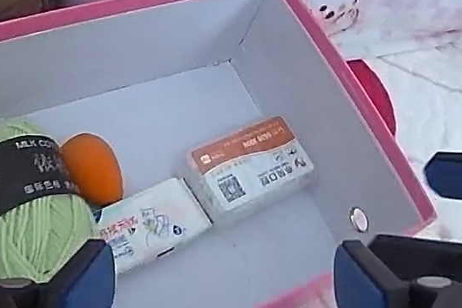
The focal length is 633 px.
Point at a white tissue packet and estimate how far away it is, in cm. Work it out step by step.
Position in the image: (154, 232)
Edge pixels: (137, 193), (167, 253)
Size in the image = √((167 − 137)² + (253 − 193)²) = 67 px
Real size ≈ 4.4 cm
Depth = focal length × real size / size in the image = 633 × 4.4 / 67 = 41.6 cm
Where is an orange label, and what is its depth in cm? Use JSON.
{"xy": [242, 146], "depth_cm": 43.9}
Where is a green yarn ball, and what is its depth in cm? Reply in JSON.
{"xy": [10, 202], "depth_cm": 32.7}
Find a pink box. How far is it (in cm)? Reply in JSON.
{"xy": [374, 128], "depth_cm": 39.2}
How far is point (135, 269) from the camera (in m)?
0.402
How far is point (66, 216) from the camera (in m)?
0.337
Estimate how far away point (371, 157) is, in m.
0.400
